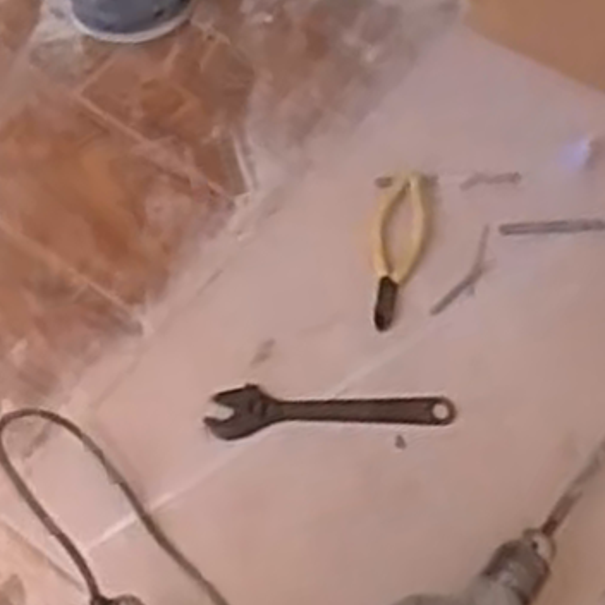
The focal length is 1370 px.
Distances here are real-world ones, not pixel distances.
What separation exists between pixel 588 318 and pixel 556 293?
0.034 meters

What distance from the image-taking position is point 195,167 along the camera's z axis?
1227mm

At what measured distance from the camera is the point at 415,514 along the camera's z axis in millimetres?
1084

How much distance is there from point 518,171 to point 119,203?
35.2 cm

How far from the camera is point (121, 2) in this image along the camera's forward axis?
123.8 centimetres

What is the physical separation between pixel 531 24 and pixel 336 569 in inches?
21.01

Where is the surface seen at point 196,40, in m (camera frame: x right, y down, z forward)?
(-0.099, -0.247, 1.280)

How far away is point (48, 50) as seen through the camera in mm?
1271

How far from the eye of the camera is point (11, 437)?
41.34 inches

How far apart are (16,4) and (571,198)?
0.550m

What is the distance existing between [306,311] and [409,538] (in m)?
0.198

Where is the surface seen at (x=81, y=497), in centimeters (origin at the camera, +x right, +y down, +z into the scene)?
(-16.5, 14.5, 103.2)

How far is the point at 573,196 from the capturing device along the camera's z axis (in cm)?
121.6

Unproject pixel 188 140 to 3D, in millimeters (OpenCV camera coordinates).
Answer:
(-103, -147, 1235)

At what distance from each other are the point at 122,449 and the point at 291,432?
0.132m

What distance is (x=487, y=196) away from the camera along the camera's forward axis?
1212 millimetres

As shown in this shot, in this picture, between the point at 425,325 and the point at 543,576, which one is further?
the point at 425,325

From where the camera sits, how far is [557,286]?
3.901ft

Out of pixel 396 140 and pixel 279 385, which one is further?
pixel 396 140

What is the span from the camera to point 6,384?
3.601 ft
